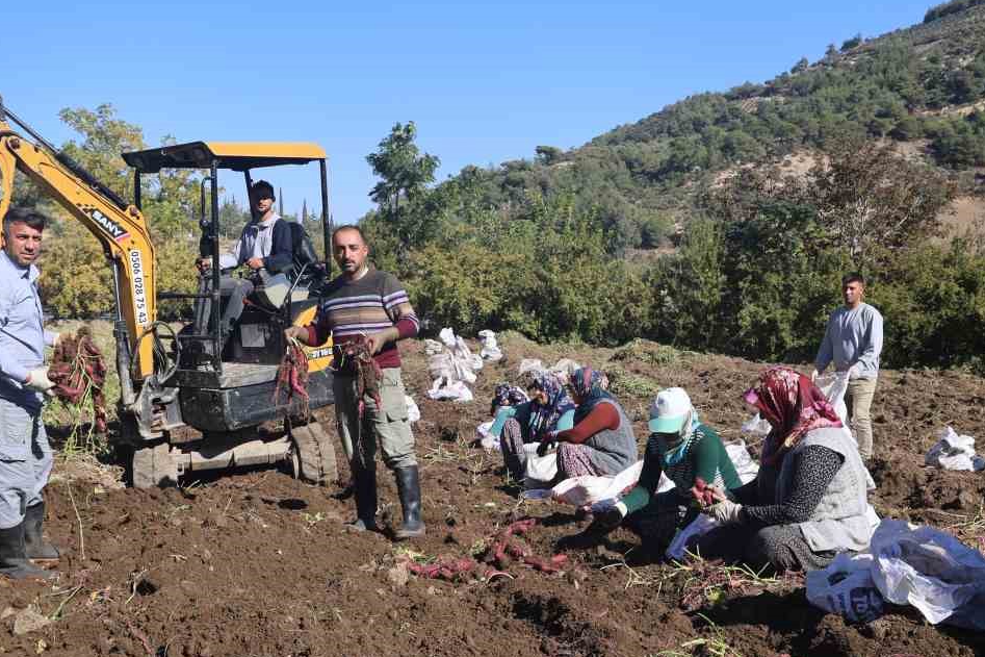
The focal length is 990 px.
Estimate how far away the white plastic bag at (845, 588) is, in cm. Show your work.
Edge pixels: (805, 597), (883, 597)
True size ≈ 33.2 cm
Size in the image = 883 − 805 = 78 px
Depth = focal length × true size ÷ size in the image = 990 × 33.2 ÷ 78 = 421.4 cm
